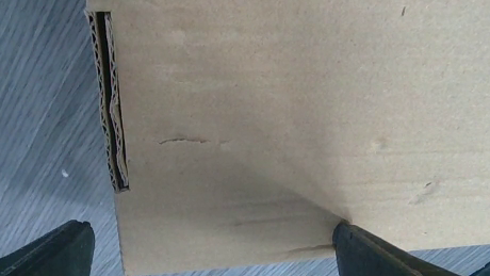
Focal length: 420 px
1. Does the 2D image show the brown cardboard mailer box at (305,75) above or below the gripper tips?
Above.
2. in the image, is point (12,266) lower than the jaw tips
Yes.
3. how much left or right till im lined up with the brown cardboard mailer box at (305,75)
Right by 2.4 cm.
